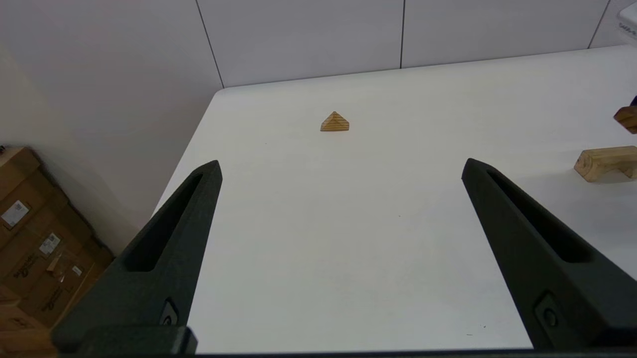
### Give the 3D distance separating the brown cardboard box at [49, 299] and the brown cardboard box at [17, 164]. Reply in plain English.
Approximately 421 millimetres.

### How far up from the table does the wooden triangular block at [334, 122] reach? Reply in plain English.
It stands 15 millimetres high.

